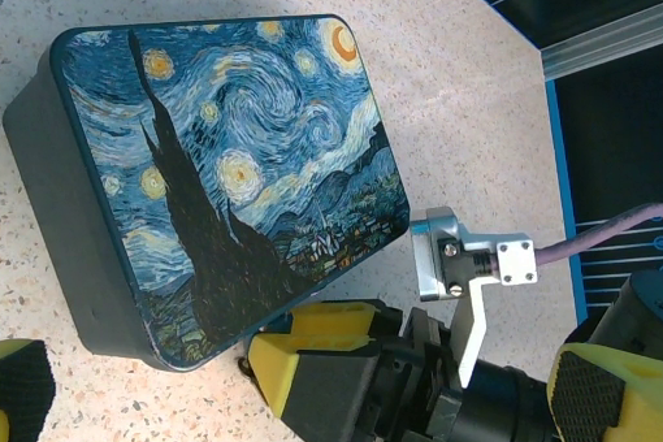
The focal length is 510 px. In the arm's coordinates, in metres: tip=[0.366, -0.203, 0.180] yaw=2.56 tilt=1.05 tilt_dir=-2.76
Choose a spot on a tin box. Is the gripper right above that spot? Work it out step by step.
Tin box: at (224, 177)
Spot straight below the gripper: (15, 354)
Gap right in the image ≈ 0.046 m
Gap up in the image ≈ 0.070 m
Image right, in the arm's axes = (cos(yaw), sin(yaw)) = (cos(2.56), sin(2.56)) = (-0.836, 0.549)
Image up, in the arm's axes = (-sin(yaw), cos(yaw)) = (-0.549, -0.836)
Move = gap right × image right + gap up × image up = 0.046 × (-0.836, 0.549) + 0.070 × (-0.549, -0.836) = (-0.077, -0.033) m
New position = tip + move = (0.366, -0.203) + (-0.077, -0.033) = (0.289, -0.236) m
Length of the move = √((-0.077)² + (-0.033)²) = 0.084 m
Lined up (within 0.02 m)? 0.084 ≥ 0.02, so no
